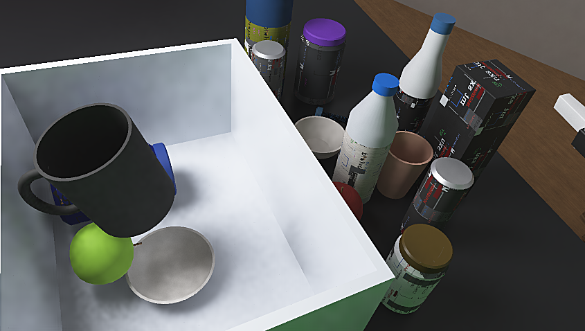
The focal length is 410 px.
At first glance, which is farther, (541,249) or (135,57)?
(541,249)

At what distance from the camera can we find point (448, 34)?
56.7 centimetres

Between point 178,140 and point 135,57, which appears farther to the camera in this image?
point 178,140

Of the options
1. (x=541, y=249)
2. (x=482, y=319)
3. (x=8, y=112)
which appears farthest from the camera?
(x=541, y=249)

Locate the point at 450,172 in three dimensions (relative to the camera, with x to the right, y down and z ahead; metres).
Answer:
(0.191, 0.008, 0.495)

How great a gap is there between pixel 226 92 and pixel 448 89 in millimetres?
322

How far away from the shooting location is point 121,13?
0.928 meters

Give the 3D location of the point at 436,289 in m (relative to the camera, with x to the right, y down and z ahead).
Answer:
(0.188, 0.161, 0.534)

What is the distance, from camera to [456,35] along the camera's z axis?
2558 mm

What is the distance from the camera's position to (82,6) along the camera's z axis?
929 millimetres

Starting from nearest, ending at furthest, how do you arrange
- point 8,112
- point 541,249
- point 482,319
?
point 8,112 < point 482,319 < point 541,249

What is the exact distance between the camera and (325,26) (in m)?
0.700

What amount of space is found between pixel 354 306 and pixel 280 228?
227mm

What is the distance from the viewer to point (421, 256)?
43.2 centimetres

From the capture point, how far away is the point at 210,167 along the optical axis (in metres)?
0.632

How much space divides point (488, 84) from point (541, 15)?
7.502 ft

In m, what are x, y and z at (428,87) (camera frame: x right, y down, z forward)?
(0.204, -0.116, 0.612)

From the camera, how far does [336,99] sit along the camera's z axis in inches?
31.26

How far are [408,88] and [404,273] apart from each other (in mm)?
299

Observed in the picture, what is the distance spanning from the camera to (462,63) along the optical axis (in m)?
2.330

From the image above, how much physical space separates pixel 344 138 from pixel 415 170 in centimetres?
11.2

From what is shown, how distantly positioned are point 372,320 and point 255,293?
0.146 m
